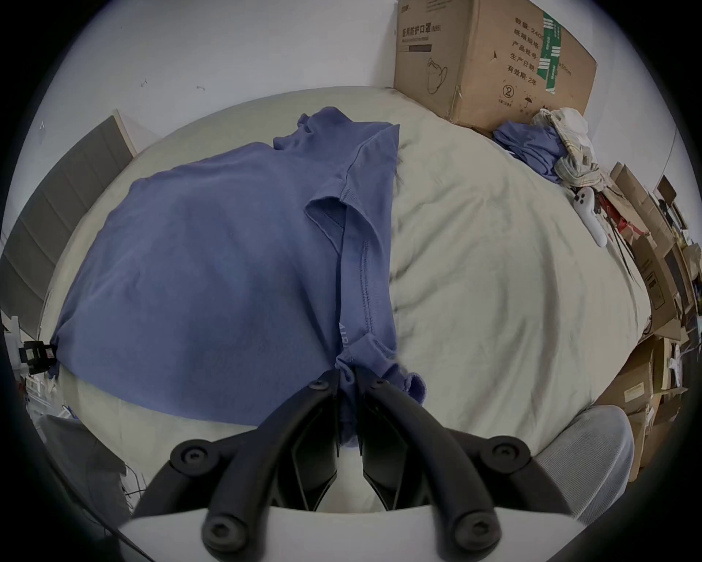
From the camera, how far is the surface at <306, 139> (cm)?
About 24.4 centimetres.
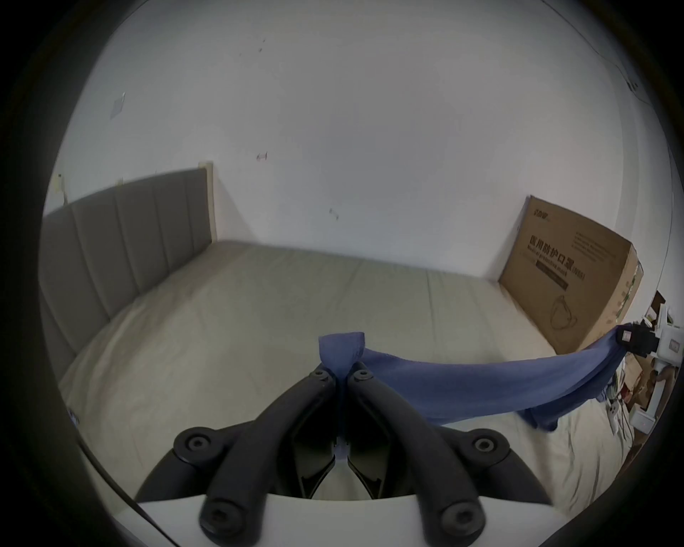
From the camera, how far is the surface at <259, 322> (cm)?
About 45.7 centimetres.
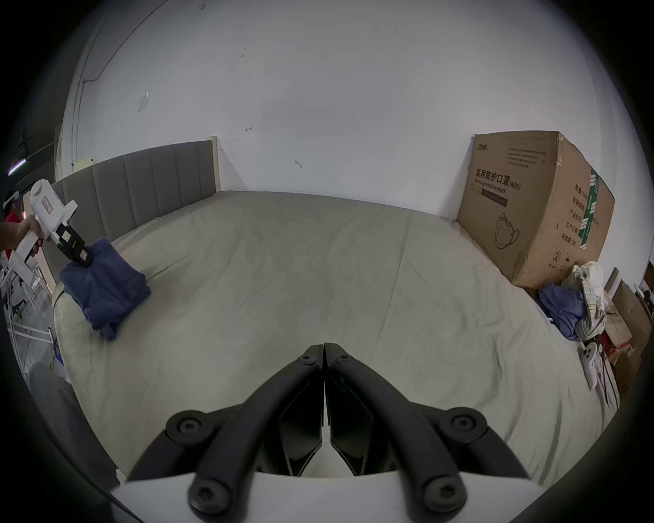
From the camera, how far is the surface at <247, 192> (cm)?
About 106.2 centimetres.
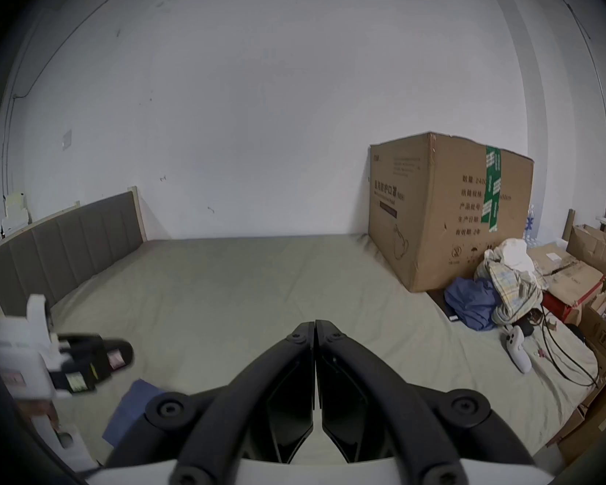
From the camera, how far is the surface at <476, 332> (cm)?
About 39.4 centimetres.
